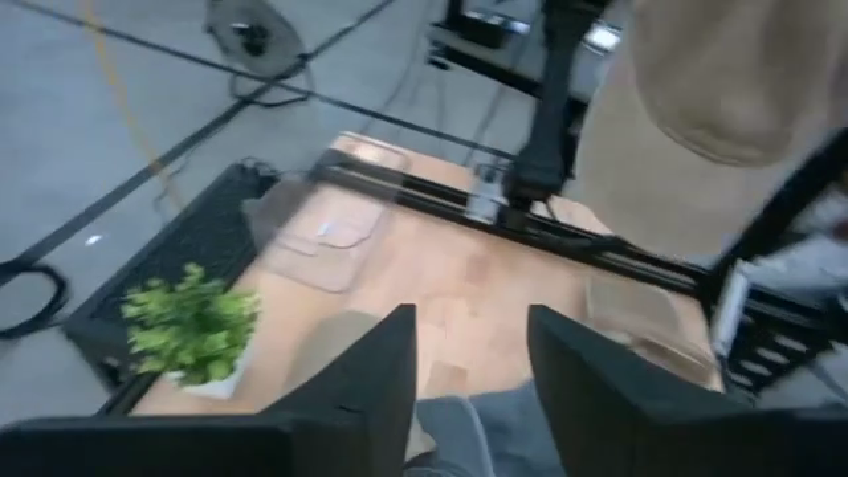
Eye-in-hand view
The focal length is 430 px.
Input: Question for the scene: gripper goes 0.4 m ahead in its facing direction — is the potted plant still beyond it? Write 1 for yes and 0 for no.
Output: 0
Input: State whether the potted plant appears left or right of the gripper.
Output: left
